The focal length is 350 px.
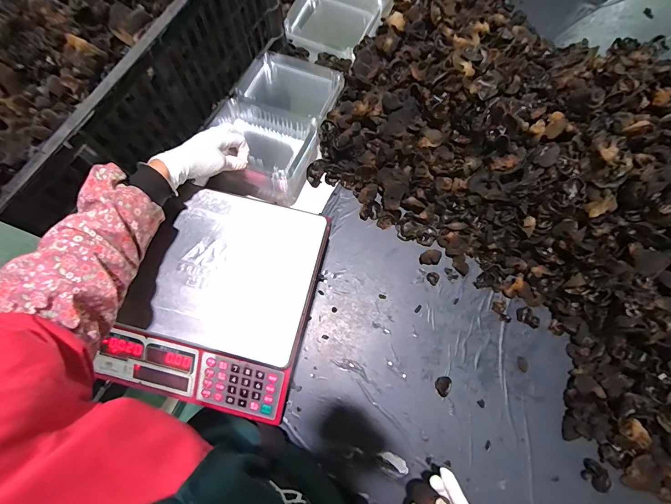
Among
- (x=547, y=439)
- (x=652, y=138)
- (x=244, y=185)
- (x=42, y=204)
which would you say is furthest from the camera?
(x=244, y=185)

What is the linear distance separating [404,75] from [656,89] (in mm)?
372

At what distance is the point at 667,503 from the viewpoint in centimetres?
50.3

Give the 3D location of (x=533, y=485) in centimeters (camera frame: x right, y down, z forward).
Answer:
(29.0, 34.1, 51.1)

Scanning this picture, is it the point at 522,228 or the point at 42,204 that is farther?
the point at 522,228

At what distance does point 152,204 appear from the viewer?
0.425 metres

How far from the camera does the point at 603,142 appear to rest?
0.498 metres

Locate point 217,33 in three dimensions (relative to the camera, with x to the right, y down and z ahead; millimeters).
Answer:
(-181, -336, 539)

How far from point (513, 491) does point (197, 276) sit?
551 mm

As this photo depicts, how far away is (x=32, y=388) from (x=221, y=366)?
27.2 cm

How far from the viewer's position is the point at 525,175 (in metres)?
0.519

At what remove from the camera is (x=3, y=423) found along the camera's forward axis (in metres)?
0.212

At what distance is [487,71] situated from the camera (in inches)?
21.55

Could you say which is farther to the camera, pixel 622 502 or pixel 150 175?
pixel 622 502

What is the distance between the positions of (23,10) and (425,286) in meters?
0.680

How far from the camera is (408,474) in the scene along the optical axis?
0.517 m

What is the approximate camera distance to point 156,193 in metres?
0.453

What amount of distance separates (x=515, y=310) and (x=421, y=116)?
363 millimetres

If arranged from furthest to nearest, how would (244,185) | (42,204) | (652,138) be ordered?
(244,185), (652,138), (42,204)

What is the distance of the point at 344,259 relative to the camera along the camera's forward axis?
0.608 meters

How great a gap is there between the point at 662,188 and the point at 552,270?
184 mm

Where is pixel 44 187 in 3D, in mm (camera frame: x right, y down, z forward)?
(-343, -76, 414)
